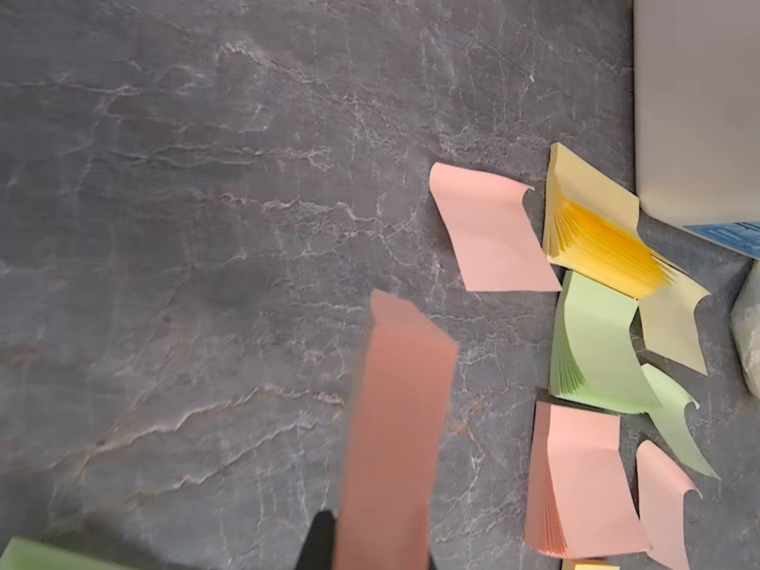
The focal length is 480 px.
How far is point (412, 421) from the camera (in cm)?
6.1
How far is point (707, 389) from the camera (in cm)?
41.8
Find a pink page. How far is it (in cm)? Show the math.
Pixel: (495, 241)
Opposite edges: (473, 170), (512, 290)
Span in pixels = √((512 - 473)² + (290 - 170)²) = 126 px
True span ≈ 6.6 cm
Distance = focal length · true span / span in pixels = 480 · 6.6 / 126 = 25.1 cm
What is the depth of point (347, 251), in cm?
22.5
